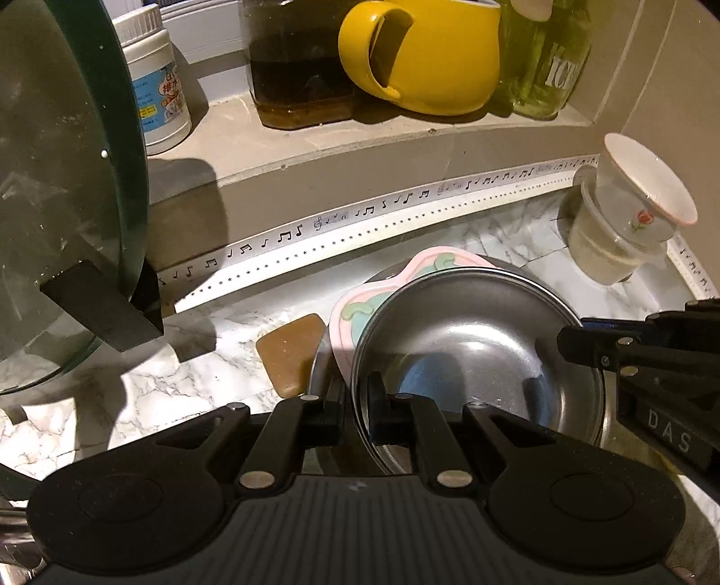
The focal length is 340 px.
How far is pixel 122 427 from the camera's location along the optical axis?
20.1 cm

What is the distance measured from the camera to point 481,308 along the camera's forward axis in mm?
175

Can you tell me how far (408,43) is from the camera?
14.5cm

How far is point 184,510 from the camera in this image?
0.045 meters

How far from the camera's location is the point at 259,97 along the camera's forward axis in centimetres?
16.3

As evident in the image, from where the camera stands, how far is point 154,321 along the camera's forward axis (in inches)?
6.37

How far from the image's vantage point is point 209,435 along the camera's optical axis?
74mm

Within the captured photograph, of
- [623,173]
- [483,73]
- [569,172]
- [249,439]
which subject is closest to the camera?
[249,439]

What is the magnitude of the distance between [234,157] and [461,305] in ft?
0.488

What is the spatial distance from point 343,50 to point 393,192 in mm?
106

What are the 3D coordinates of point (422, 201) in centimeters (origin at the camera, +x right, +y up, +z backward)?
(4.8, 7.2, -23.8)

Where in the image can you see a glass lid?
(50, 216)

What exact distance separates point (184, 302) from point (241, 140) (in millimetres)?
106

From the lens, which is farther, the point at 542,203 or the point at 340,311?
the point at 542,203

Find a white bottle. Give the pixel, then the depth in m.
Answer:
[158, 95], 0.139 m

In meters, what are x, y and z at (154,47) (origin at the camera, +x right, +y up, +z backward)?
(-0.108, 0.134, -0.116)

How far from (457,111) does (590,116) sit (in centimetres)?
18.2

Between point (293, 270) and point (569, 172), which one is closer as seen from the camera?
point (293, 270)

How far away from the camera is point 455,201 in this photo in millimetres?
247

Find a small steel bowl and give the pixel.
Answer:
[477, 356]
